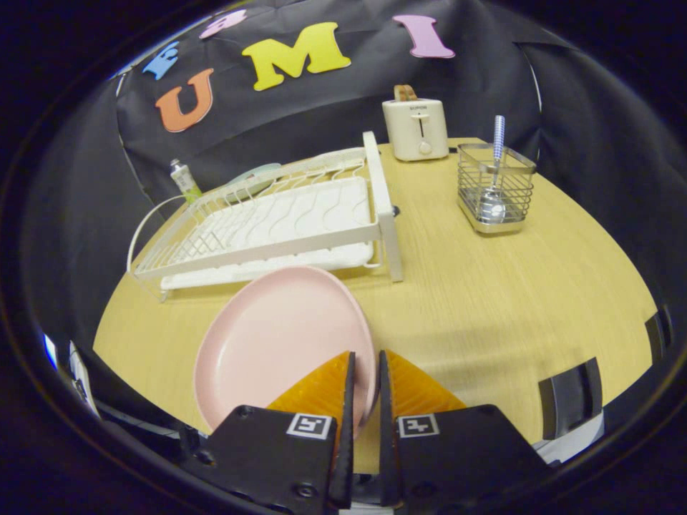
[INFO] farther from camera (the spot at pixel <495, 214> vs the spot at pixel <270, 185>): spot at pixel <270, 185>
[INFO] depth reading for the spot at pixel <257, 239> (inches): 14
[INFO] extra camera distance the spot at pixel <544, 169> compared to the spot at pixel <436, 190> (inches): 8
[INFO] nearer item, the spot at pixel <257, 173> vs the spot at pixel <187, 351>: spot at pixel <187, 351>
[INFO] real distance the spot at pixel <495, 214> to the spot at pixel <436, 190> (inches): 6
